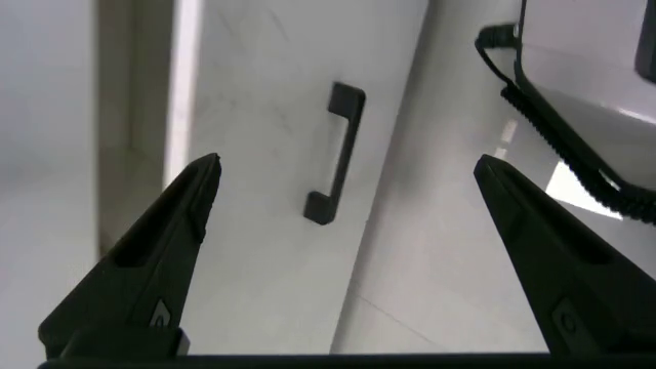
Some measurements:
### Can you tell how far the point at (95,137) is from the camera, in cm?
21 centimetres

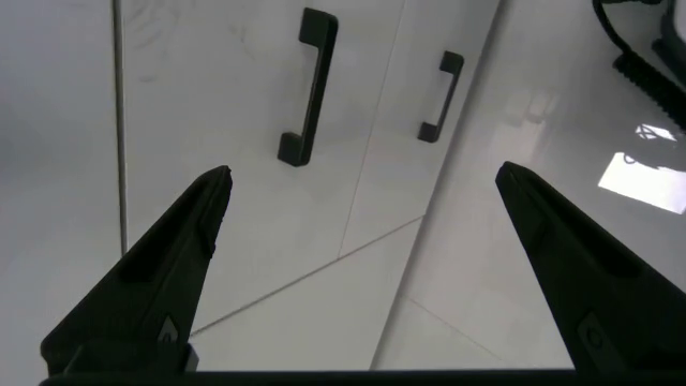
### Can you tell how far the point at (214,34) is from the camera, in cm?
18 centimetres

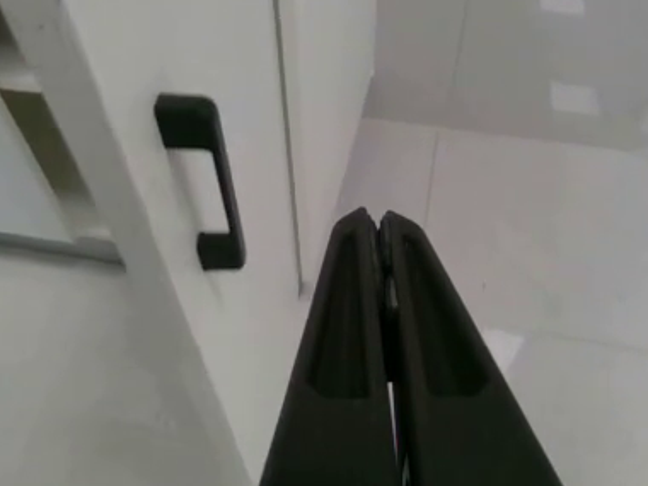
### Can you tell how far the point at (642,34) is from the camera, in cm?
94 centimetres

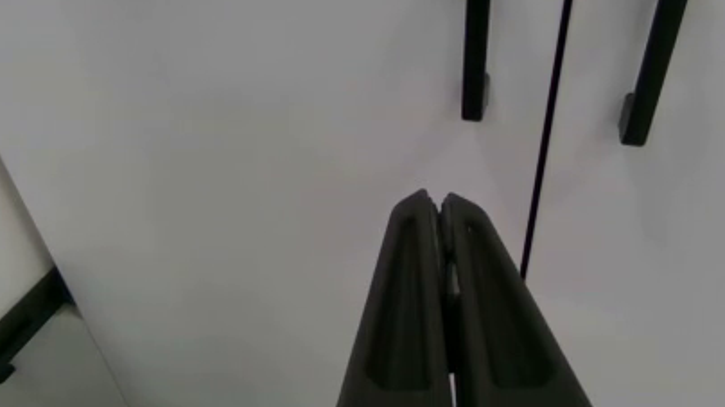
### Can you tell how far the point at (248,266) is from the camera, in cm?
43 centimetres

